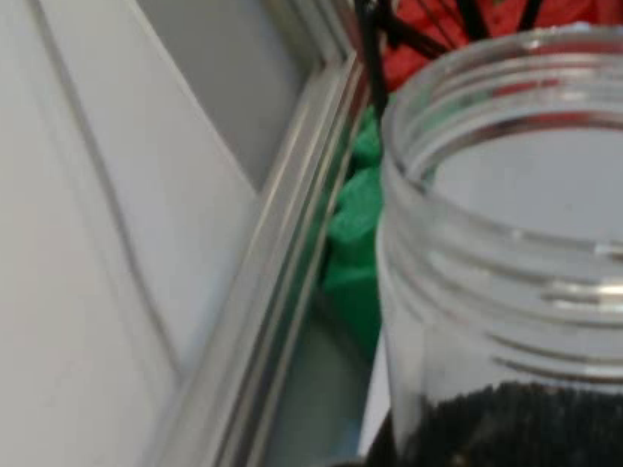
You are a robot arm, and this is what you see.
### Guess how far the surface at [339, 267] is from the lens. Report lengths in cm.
about 91.7 cm

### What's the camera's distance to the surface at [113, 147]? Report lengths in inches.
about 30.6 in

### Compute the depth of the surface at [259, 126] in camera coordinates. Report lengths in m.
about 1.013 m

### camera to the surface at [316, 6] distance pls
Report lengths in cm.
about 112.2 cm

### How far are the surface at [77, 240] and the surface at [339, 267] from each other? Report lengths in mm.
about 293 mm

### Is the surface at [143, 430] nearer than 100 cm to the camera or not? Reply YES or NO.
YES

